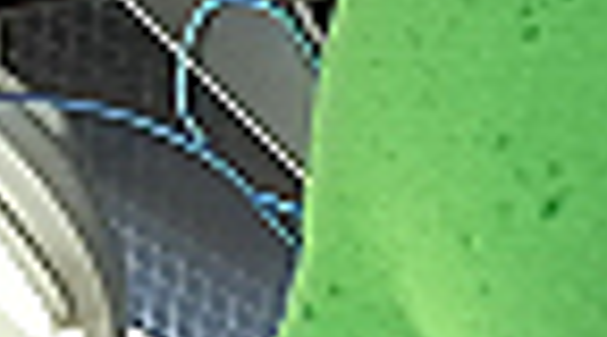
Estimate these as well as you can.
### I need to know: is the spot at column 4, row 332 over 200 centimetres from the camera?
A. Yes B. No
B

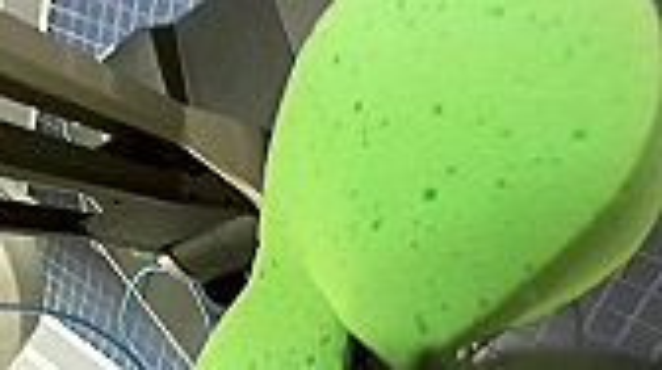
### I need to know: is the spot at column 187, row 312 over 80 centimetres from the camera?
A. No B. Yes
A

